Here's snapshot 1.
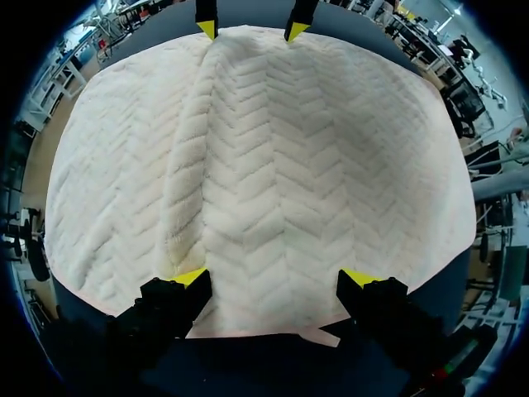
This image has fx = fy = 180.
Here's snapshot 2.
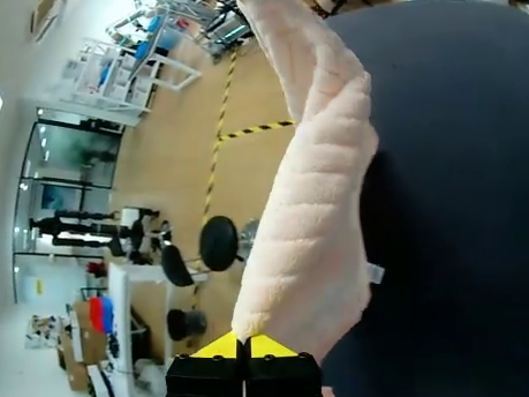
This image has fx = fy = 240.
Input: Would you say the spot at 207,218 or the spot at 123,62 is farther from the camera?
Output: the spot at 123,62
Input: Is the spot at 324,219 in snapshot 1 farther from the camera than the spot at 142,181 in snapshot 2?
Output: no
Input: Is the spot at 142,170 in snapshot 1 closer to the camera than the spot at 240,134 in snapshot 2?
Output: yes
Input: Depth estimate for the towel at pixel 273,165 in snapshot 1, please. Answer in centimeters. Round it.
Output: 11 cm
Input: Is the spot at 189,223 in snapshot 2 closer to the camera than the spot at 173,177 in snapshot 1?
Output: no
